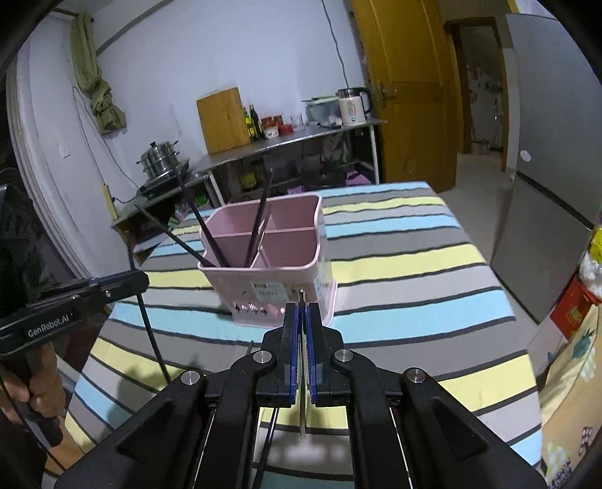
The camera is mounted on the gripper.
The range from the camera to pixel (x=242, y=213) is 1.0 ft.
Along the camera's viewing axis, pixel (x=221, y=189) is 4.4 ft out.
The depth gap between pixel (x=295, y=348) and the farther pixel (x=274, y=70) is 3.8 ft.
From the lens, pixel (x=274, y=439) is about 0.6 ft away.
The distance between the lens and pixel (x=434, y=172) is 5.3 ft.
